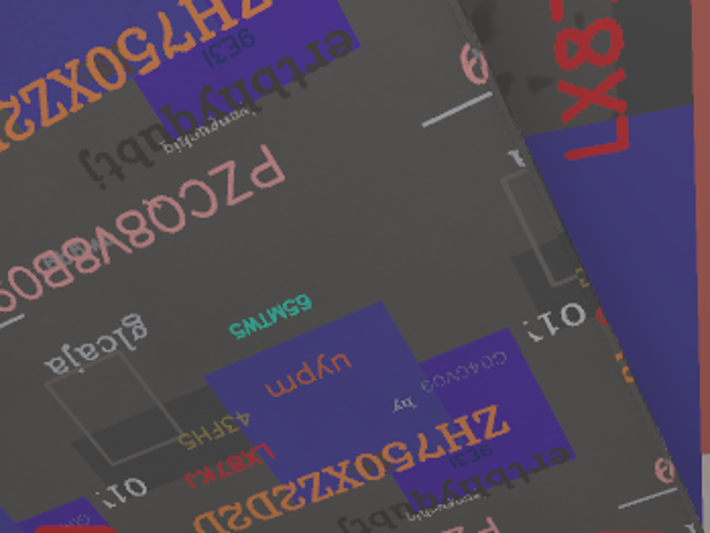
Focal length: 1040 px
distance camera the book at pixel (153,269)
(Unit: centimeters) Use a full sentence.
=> Measured from the camera, the book at pixel (153,269) is 15.3 cm away.
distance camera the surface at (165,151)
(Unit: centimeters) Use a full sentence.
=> Measured from the camera, the surface at (165,151) is 14.3 cm away.
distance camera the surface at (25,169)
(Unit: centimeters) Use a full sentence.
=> Measured from the camera, the surface at (25,169) is 14.4 cm away.
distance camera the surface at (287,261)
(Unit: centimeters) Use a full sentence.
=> Measured from the camera, the surface at (287,261) is 15.2 cm away.
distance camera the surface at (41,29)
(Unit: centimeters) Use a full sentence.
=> Measured from the camera, the surface at (41,29) is 13.4 cm away.
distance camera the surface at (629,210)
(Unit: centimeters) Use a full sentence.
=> Measured from the camera, the surface at (629,210) is 16.0 cm away.
